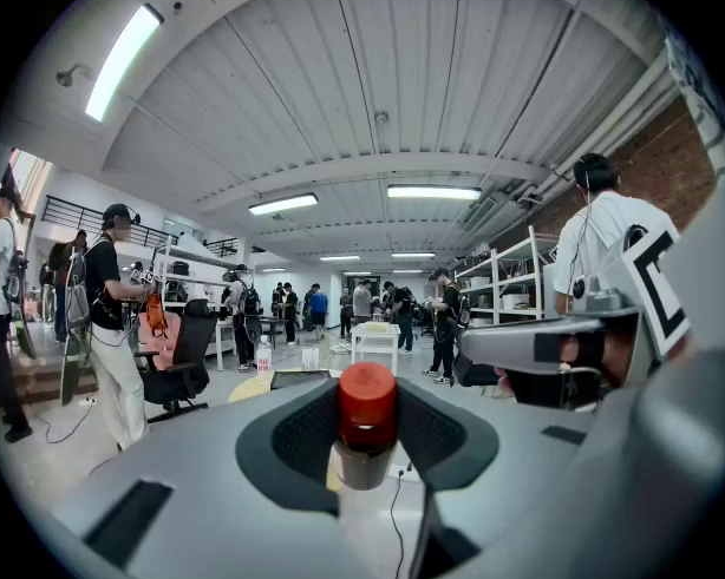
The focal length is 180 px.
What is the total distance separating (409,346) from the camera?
3.75 m

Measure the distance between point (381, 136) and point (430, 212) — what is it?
202.2 cm

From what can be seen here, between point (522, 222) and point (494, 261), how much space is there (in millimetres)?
941

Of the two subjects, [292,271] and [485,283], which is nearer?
[485,283]

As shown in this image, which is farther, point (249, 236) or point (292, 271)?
point (292, 271)

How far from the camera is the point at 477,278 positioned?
125.71 inches

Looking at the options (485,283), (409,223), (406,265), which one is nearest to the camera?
(485,283)

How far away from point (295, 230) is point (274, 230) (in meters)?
0.54

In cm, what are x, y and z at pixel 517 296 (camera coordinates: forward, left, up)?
(198.7, -214.3, -9.1)

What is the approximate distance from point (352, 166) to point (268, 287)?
472.2cm

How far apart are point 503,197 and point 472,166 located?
98.2cm

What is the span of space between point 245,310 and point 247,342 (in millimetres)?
537

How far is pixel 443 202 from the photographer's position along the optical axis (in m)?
2.81

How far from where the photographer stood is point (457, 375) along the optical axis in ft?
4.66

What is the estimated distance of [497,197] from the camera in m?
2.15

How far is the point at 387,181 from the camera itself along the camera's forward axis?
7.849 feet

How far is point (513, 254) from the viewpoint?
2.13 metres

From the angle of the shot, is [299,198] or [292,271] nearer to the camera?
[299,198]

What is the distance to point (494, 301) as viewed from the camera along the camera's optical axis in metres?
2.44

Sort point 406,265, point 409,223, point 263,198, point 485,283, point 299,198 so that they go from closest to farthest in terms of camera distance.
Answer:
point 299,198 → point 263,198 → point 485,283 → point 409,223 → point 406,265

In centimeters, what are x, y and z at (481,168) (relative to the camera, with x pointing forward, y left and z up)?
(164.4, -140.9, 146.3)

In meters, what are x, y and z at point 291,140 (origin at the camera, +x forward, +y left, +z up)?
(1.597, 0.812, 1.689)

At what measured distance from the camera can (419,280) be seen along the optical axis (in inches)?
216.25
